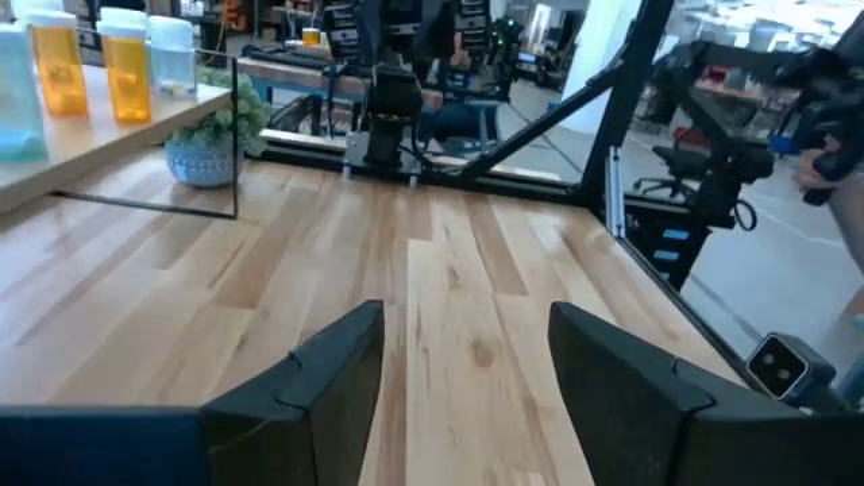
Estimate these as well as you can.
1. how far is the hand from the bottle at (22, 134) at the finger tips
256 mm
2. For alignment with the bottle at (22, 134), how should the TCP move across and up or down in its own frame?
219 mm left; 34 mm up
